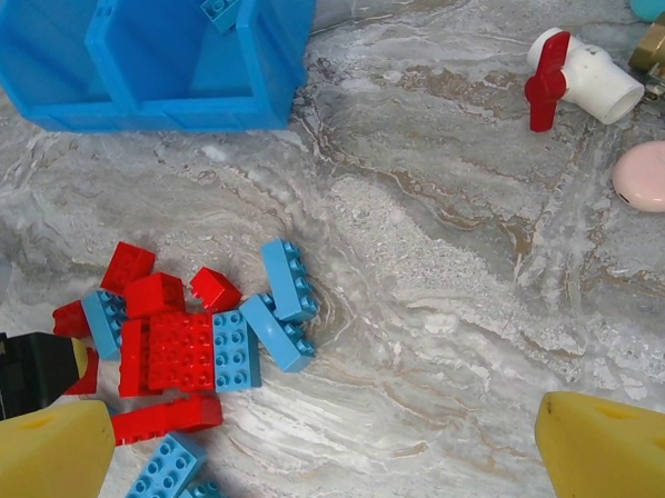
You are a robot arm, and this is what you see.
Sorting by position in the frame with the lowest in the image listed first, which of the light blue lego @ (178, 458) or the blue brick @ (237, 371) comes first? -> the light blue lego
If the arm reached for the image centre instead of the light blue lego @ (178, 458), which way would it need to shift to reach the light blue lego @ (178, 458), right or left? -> left
